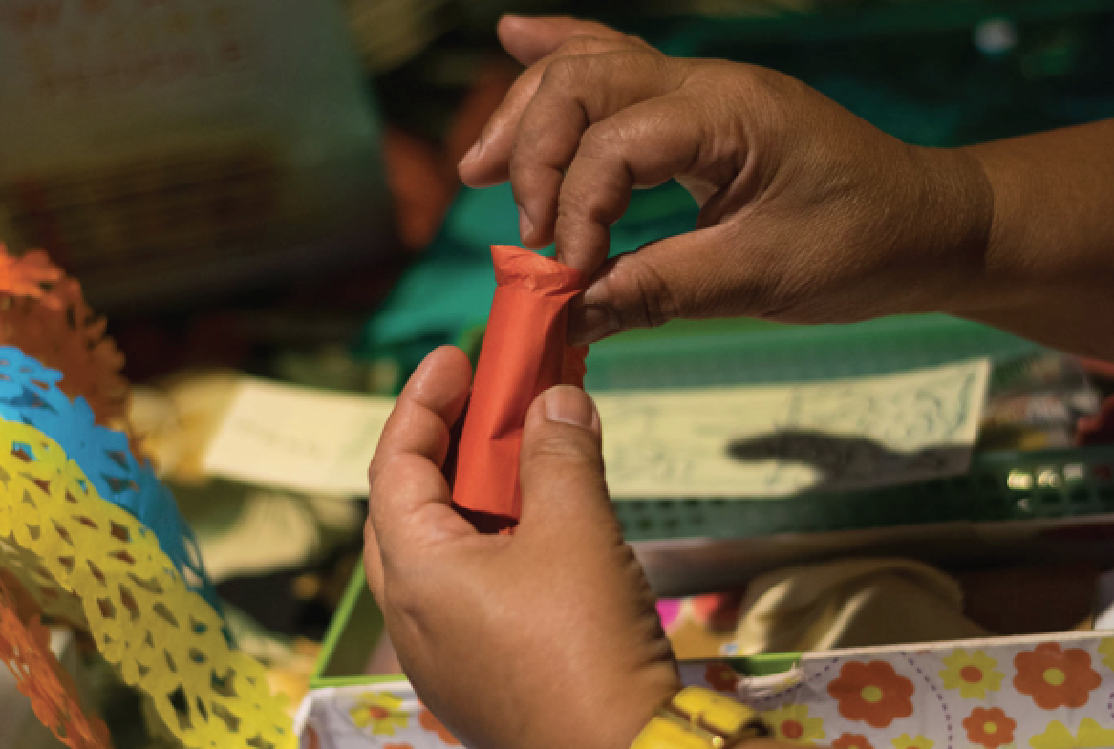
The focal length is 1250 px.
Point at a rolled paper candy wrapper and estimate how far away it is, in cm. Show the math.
Pixel: (514, 379)
Opposite edges: (476, 524), (541, 256)
Span in pixels = √((541 − 476)² + (524 − 256)²) = 276 px
Real span ≈ 7.2 cm
Depth = focal length × real span / span in pixels = 1250 × 7.2 / 276 = 32.6 cm
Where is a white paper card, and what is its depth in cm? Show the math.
Pixel: (652, 434)
Opposite edges: (211, 446), (973, 428)
Span in pixels = √((973 − 211)² + (446 − 428)²) = 762 px
Real span ≈ 30.0 cm
Depth = focal length × real span / span in pixels = 1250 × 30.0 / 762 = 49.2 cm
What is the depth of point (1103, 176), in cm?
40.3
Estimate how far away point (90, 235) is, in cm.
62.2
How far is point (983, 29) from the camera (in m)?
0.617
